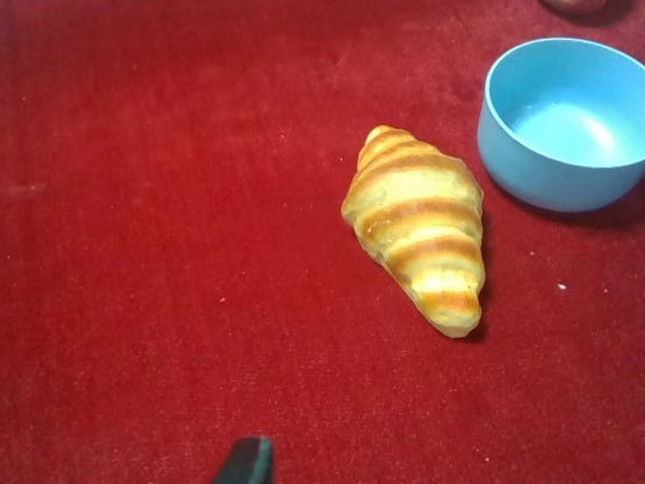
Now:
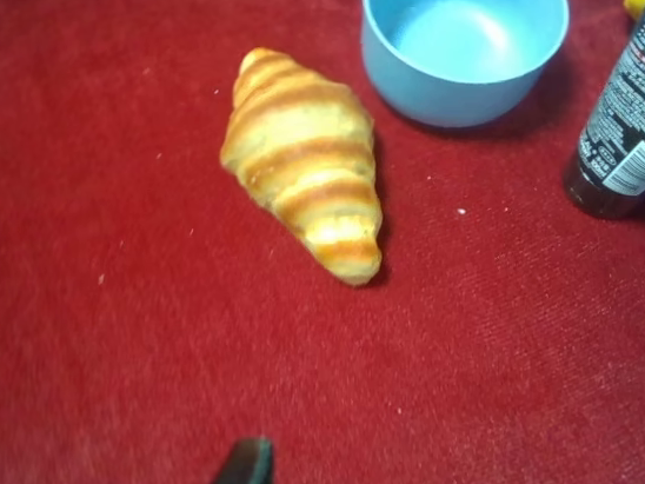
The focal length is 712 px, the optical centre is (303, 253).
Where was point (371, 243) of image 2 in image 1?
[473, 297]
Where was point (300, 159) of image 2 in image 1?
[415, 214]
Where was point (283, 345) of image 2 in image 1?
[379, 381]
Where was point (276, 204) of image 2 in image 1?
[387, 253]
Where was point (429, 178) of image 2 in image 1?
[531, 253]
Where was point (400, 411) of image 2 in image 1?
[487, 460]
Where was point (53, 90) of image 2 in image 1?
[203, 143]
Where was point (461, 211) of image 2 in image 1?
[562, 287]
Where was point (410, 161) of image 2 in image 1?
[514, 237]
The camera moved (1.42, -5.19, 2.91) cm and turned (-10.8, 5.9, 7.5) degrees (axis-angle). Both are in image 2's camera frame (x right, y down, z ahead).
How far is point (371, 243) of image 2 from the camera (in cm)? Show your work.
Match in image 1: (473, 297)
Lens distortion: small
Without the rotation = (473, 297) rotated by (10.8, -5.9, -7.5) degrees = (394, 145)
Disparity in y = 145 − 243 = -98 px
Pixels from centre = 145 − 253 = -108 px
Depth = (focal length × move down − pixels from centre × move ahead) ÷ disparity = (712 × (-5.19) − (-108) × 2.91) ÷ (-98) = (-3695.28 − (-314.28)) ÷ (-98) = -3381 ÷ (-98) = 34.5 cm
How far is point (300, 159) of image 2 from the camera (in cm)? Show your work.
Match in image 1: (415, 214)
Lens distortion: small
Without the rotation = (415, 214) rotated by (10.8, -5.9, -7.5) degrees = (328, 68)
Disparity in y = 68 − 159 = -91 px
Pixels from centre = 68 − 253 = -185 px
Depth = (focal length × move down − pixels from centre × move ahead) ÷ disparity = (712 × (-5.19) − (-185) × 2.91) ÷ (-91) = (-3695.28 − (-538.35)) ÷ (-91) = -3156.93 ÷ (-91) = 34.7 cm
